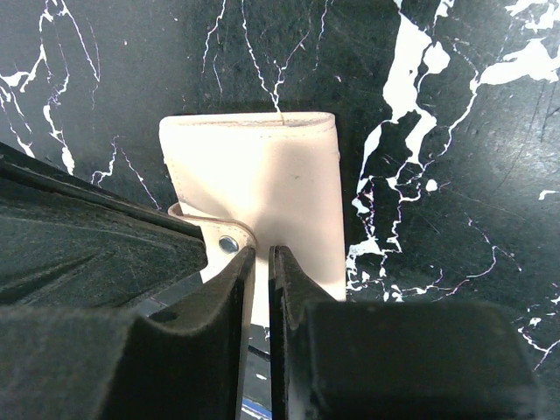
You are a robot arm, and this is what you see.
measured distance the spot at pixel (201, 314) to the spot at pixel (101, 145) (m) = 0.143
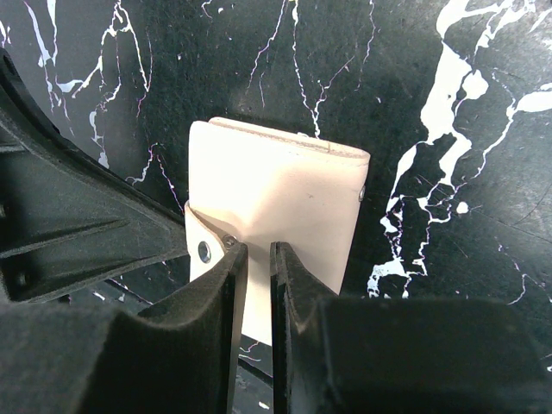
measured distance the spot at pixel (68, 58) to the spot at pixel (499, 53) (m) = 0.201
